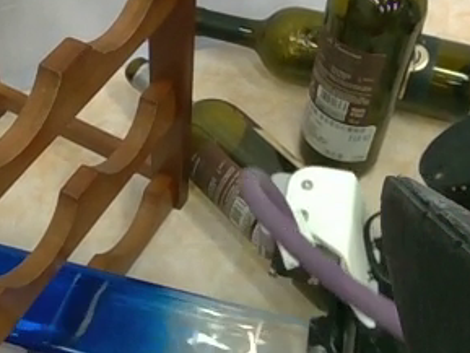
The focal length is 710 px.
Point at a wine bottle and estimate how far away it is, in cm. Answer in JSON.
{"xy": [379, 0], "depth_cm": 50.7}
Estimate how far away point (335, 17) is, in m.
0.53
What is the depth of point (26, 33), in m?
0.70
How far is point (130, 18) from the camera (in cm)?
42.4
